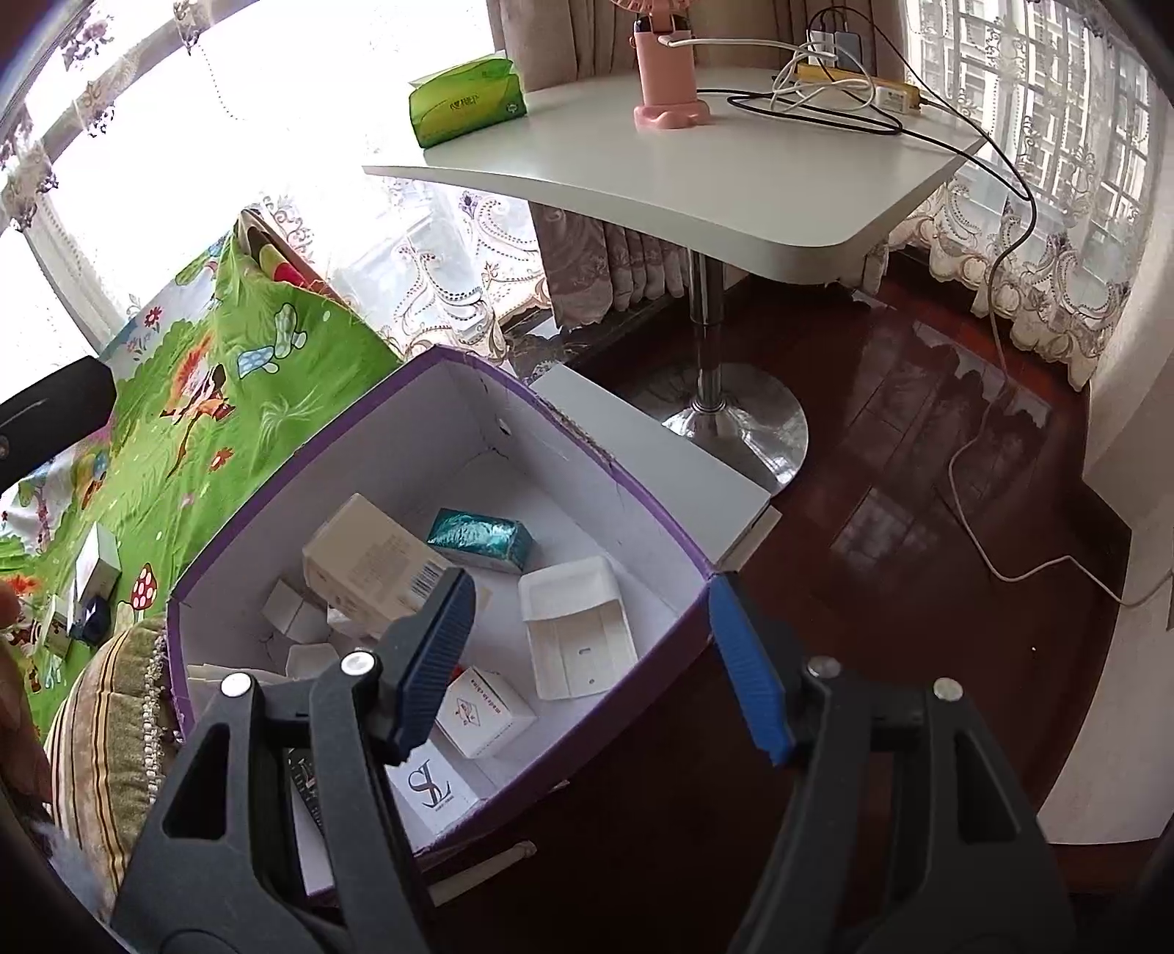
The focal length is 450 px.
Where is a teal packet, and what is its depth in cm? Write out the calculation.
Position in the image: (481, 539)
Edge pixels: (475, 567), (484, 515)
Apparent size = √((484 − 475)² + (567 − 515)²) = 53 px
Real size ≈ 3.7 cm
Distance from the camera = focal length × real size ÷ apparent size = 450 × 3.7 ÷ 53 = 31.4 cm
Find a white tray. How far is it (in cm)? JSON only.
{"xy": [580, 628], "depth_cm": 27.3}
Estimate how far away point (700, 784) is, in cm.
59.9
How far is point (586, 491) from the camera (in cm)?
26.7
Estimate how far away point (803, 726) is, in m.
0.060
